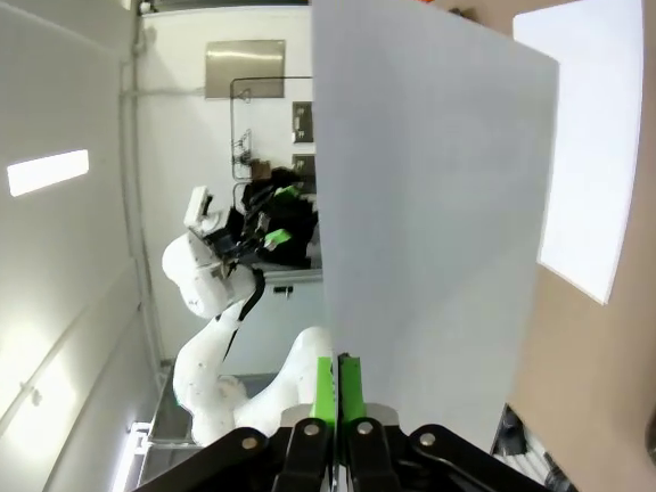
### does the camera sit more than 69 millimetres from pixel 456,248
yes

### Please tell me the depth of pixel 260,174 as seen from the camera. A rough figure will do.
4088 millimetres

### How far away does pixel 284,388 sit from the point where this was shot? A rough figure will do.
891 millimetres

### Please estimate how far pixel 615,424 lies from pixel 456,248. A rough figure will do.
312 millimetres

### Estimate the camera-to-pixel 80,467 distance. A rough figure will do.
2254 millimetres

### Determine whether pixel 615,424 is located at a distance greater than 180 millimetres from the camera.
yes

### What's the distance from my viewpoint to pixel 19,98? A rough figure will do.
1838 millimetres

